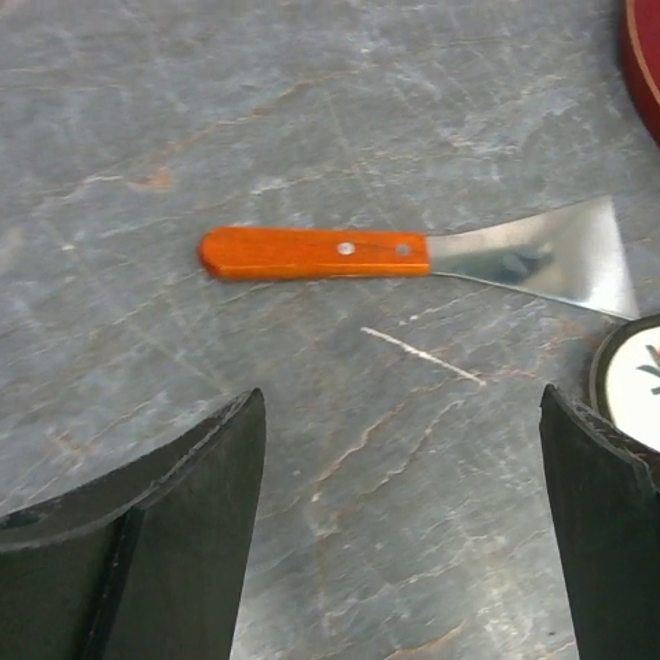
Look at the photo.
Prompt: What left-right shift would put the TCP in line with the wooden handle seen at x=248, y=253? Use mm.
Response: left 77

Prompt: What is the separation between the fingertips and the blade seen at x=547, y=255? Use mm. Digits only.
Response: 220

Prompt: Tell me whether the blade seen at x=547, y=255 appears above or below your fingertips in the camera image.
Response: above

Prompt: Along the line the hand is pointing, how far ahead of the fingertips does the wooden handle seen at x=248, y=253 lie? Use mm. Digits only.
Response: 131

